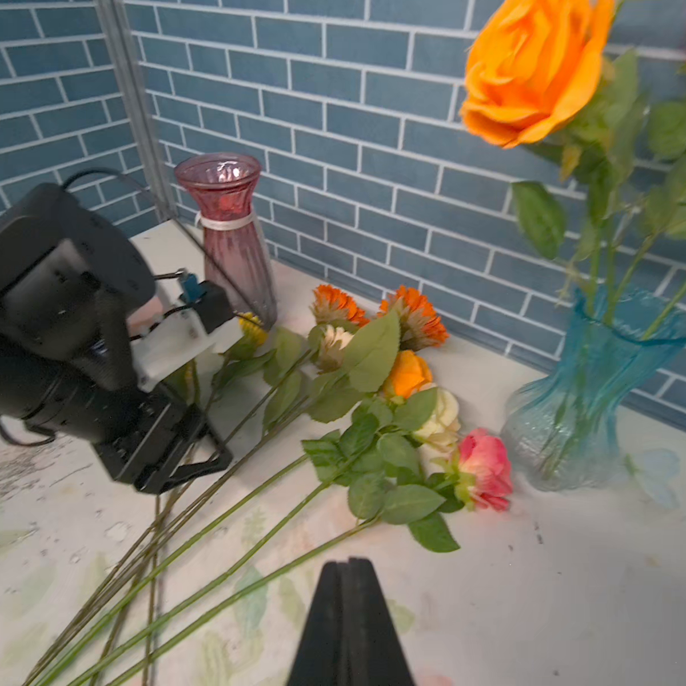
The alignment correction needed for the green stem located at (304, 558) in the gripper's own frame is 3.5cm left and 23.6cm down.
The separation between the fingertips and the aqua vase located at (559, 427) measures 34.5cm.
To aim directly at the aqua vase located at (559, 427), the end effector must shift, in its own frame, down.
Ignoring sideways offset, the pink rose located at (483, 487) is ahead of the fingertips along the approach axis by 23.2cm.
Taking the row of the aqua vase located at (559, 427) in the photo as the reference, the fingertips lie below it.
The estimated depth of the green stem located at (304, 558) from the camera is 36.6cm.
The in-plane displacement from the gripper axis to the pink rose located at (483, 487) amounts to 14.3cm right and 19.6cm down.
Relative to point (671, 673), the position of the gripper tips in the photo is higher.
